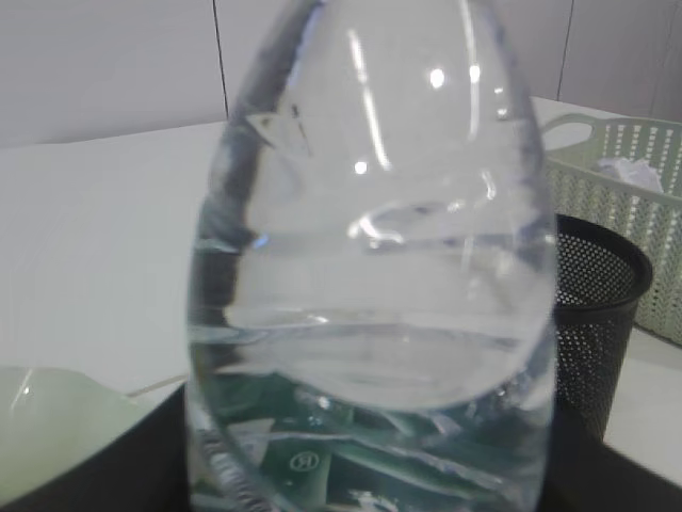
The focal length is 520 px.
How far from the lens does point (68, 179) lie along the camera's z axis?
60.6cm

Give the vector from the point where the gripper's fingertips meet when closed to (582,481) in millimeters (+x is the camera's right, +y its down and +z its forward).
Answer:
(28, -1, -54)

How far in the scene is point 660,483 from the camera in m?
0.066

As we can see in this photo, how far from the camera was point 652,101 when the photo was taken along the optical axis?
1345 millimetres

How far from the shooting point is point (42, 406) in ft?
0.721

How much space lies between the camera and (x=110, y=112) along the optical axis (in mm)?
767

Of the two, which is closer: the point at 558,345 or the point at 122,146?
the point at 558,345

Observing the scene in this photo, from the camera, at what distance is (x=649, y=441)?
0.839ft

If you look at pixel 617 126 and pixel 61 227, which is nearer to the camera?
pixel 617 126

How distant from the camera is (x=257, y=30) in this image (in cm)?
81.1

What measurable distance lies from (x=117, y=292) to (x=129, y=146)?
15.39 inches

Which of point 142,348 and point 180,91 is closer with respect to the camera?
point 142,348

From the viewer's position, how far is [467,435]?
102 millimetres

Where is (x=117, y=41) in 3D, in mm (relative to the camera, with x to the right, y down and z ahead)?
(-308, -271, 728)

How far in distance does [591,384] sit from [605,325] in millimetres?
27

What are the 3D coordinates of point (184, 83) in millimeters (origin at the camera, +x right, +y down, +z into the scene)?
(-237, -233, 795)

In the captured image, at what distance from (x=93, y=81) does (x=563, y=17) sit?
3.016ft

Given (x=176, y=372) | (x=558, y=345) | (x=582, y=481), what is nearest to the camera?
(x=582, y=481)

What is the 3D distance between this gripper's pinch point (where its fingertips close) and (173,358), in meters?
0.227

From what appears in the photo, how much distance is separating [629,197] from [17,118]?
741mm

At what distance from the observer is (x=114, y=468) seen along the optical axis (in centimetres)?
7.1

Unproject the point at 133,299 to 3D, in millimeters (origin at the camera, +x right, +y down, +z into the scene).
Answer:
(-149, 44, 378)

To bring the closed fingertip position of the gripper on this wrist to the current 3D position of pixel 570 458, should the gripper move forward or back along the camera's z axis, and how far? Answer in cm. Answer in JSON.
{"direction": "back", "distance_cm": 4.8}

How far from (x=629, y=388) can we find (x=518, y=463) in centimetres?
25.4

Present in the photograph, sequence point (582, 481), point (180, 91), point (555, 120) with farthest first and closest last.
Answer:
point (180, 91)
point (555, 120)
point (582, 481)

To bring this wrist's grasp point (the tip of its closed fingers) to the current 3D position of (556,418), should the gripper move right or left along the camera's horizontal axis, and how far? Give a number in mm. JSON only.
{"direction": "right", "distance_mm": 32}

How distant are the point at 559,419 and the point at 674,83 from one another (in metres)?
1.528
